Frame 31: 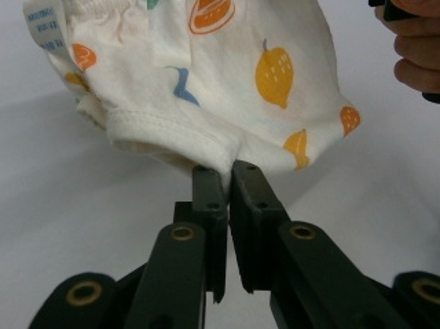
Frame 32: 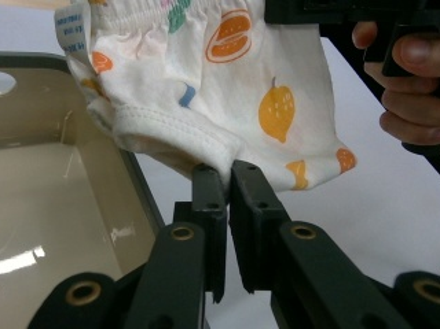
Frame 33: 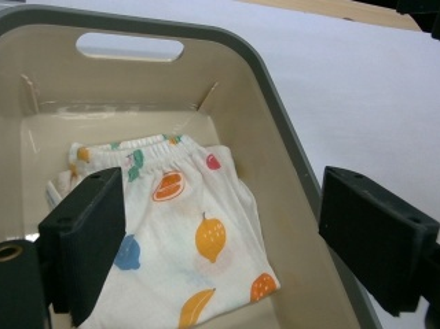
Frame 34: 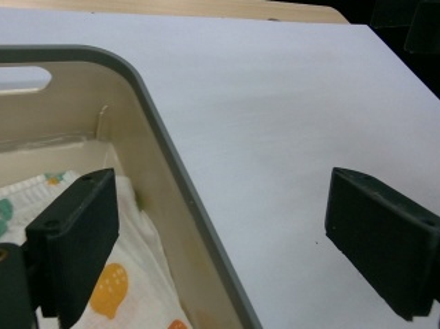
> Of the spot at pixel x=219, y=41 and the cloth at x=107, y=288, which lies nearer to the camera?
the cloth at x=107, y=288
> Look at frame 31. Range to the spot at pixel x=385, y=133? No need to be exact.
35 cm
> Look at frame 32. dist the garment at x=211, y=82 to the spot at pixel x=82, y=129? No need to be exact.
16 cm
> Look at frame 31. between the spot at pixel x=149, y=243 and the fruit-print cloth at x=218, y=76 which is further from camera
the spot at pixel x=149, y=243
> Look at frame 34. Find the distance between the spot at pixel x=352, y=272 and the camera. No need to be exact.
31 cm
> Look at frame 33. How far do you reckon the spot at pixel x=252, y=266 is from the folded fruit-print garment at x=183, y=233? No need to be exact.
6 cm
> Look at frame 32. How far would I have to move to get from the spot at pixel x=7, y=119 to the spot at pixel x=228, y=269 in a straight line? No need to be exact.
24 cm
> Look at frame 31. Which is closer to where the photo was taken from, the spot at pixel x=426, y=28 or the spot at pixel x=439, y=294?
the spot at pixel x=439, y=294
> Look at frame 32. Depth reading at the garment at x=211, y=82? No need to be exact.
15 cm
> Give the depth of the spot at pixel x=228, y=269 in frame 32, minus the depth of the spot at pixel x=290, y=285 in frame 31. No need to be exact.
23 cm
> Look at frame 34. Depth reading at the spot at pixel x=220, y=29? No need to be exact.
46 cm
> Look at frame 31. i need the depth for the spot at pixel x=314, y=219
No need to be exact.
25 cm
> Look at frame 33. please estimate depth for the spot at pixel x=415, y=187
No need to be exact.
41 cm
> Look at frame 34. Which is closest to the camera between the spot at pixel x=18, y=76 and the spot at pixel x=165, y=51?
the spot at pixel x=18, y=76
